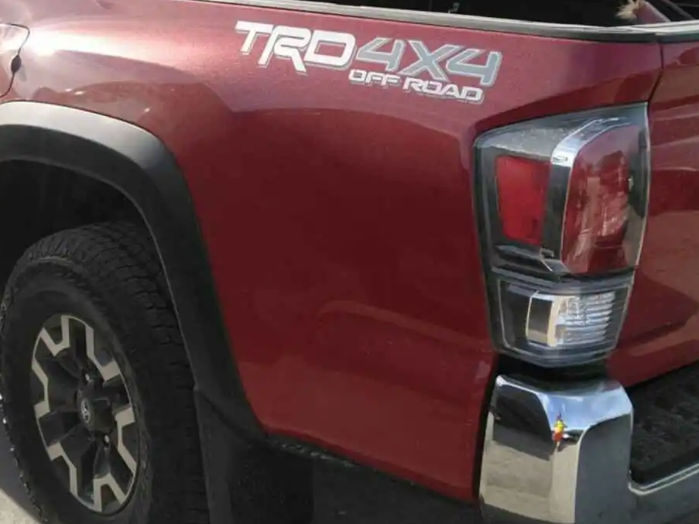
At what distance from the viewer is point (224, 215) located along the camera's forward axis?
216 cm

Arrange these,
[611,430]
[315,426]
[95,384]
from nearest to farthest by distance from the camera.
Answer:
[611,430] < [315,426] < [95,384]

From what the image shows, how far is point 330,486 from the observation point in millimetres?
3369

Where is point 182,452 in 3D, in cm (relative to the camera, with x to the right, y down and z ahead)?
(-36, 41, 240)

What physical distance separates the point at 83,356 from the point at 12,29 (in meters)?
0.86

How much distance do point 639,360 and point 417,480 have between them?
0.44 m

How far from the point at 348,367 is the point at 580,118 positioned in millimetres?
627

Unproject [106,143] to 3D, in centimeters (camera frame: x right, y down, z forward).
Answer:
(-53, -26, 236)

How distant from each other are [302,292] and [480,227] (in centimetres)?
41

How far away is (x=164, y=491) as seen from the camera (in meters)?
2.44

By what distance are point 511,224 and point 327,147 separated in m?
0.38

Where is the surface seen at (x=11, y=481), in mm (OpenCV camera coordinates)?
(-1004, 652, 3263)

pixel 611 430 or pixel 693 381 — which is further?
pixel 693 381

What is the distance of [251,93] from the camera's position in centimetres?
210

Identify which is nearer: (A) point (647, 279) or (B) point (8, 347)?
(A) point (647, 279)

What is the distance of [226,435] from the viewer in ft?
7.67

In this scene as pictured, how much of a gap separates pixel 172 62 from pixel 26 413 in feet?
3.60

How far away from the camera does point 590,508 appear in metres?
1.85

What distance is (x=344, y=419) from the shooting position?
209 centimetres

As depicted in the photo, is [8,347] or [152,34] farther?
[8,347]

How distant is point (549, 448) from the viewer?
1799 mm

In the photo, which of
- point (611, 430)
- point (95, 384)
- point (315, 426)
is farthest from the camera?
point (95, 384)

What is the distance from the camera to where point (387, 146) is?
190cm
